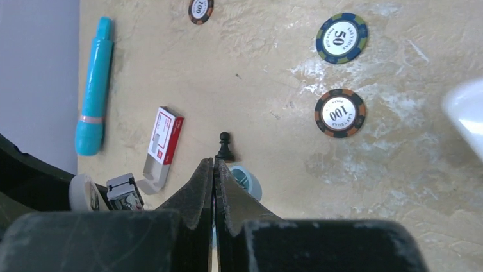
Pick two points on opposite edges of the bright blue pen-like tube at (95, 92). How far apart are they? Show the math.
Physical size ≈ 23.1 cm
Opposite edges: (85, 155), (108, 19)
Size in the image = √((108 − 85)² + (155 − 19)²) = 138 px
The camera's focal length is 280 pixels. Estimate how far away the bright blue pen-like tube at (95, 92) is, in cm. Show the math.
Distance = focal length × physical size / size in the image = 280 × 23.1 / 138 = 46.9 cm
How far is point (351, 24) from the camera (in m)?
0.21
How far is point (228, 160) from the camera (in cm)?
29.3
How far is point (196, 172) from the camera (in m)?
0.12
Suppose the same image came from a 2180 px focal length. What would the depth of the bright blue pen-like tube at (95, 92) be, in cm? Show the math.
Distance = focal length × physical size / size in the image = 2180 × 23.1 / 138 = 364.9 cm
